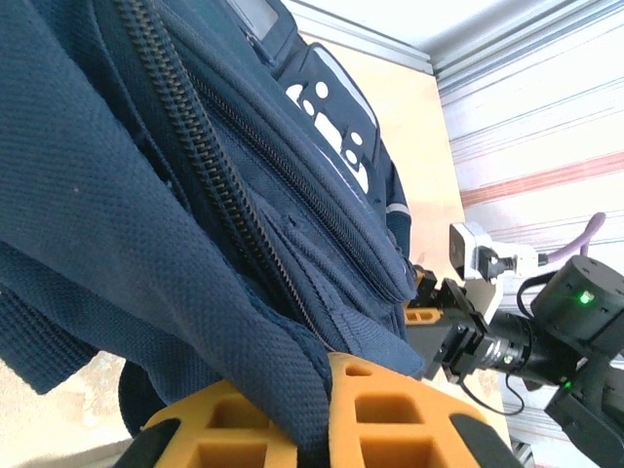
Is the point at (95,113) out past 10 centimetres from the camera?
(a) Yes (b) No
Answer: (b)
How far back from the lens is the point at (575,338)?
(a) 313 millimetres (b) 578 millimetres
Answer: (a)
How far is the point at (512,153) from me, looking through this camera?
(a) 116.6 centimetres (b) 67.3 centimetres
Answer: (b)
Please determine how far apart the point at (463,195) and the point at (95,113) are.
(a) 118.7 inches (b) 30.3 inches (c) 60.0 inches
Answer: (b)
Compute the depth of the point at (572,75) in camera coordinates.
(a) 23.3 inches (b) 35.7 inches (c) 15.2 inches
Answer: (a)
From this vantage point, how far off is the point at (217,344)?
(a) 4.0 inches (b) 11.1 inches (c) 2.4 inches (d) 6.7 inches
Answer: (c)
